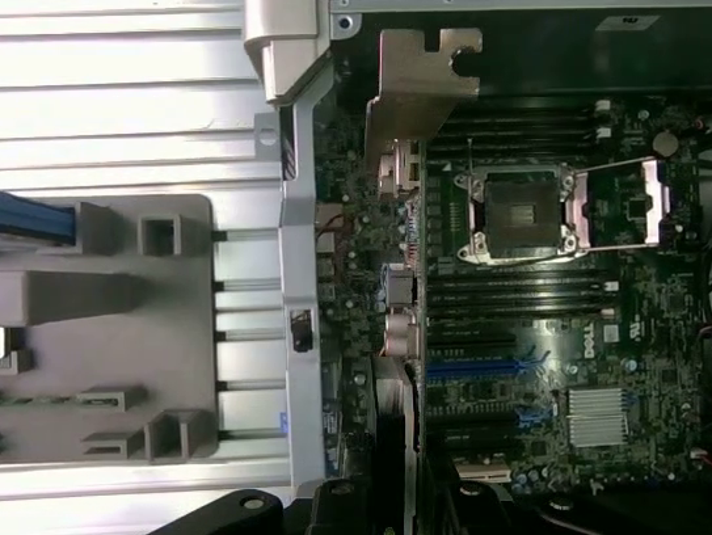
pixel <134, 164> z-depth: 0.420 m
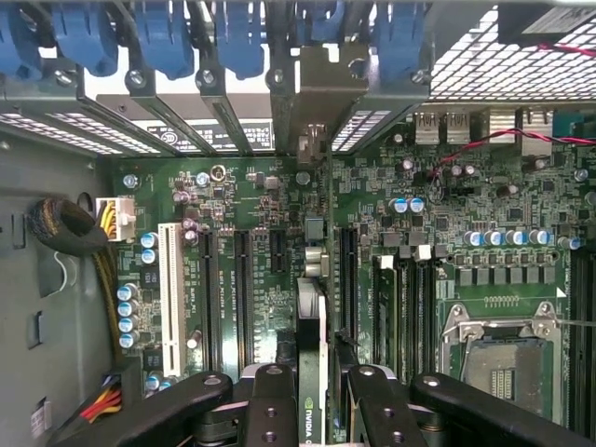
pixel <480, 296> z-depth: 0.222 m
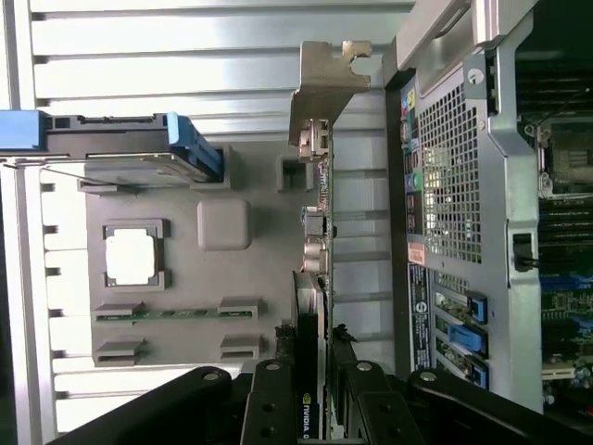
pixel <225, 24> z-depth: 0.346 m
